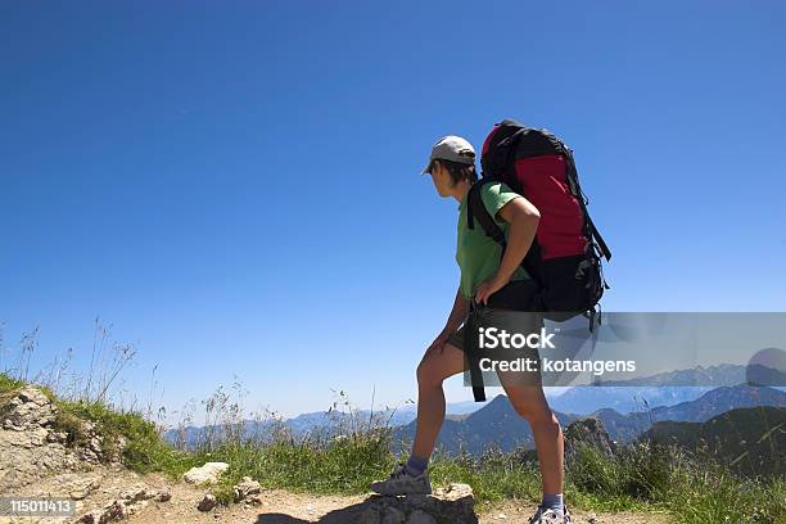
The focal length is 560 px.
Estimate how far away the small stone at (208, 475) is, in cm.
484.4
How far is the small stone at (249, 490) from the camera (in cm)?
437.1
